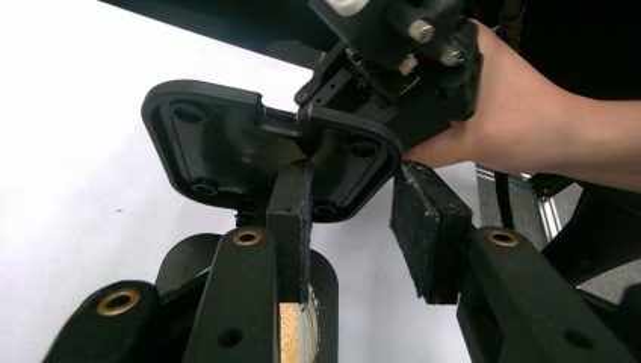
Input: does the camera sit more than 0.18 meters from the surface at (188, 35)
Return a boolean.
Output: True
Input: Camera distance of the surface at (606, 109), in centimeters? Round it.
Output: The surface at (606, 109) sits 18 centimeters from the camera.
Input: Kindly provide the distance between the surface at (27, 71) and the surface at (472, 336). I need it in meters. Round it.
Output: The vector from the surface at (27, 71) to the surface at (472, 336) has a length of 0.35 meters.
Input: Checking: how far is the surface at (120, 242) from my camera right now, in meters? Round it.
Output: From where the picture was taken, the surface at (120, 242) is about 0.21 meters away.
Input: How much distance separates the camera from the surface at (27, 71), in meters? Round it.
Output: The camera sees the surface at (27, 71) at a depth of 0.26 meters.
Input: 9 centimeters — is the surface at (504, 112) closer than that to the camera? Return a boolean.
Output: False
